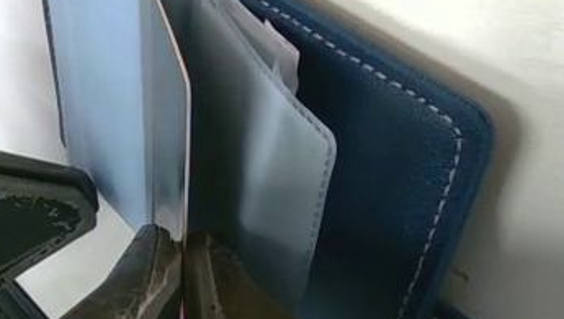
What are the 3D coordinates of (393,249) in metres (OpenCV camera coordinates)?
(0.019, 0.016, 0.126)

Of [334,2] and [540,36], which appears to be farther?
[334,2]

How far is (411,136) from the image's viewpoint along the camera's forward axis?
0.12m

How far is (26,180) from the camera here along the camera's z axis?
208 mm

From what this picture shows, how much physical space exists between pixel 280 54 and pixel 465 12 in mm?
33

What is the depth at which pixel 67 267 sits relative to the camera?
319mm

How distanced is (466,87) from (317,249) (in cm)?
4.7

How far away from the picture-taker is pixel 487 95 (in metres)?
0.11

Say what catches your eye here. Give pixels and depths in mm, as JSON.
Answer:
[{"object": "card", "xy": [167, 118], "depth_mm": 157}]

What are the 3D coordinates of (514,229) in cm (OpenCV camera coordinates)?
(3.6, 1.1, 11.5)

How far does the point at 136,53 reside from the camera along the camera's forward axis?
0.549 feet

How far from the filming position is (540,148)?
0.11 m

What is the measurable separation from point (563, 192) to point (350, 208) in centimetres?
3.8

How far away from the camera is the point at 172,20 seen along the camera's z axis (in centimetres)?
15.0

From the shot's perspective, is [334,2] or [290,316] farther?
[334,2]

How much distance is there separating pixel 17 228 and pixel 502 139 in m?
0.15

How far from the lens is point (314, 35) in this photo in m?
0.13
